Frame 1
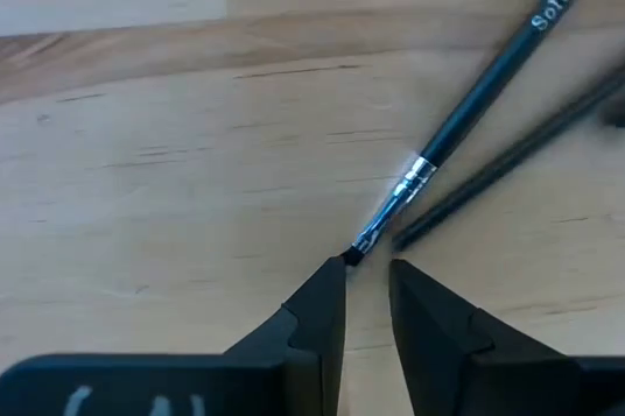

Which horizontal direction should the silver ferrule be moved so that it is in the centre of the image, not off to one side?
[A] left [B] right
A
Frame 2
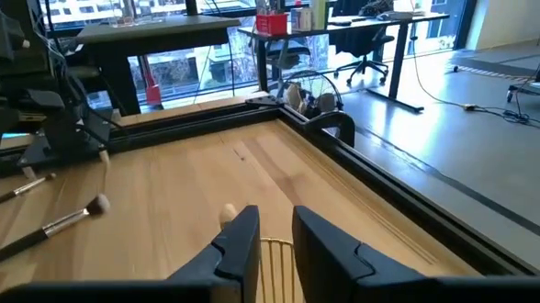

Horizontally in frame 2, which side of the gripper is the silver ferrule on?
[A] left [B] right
A
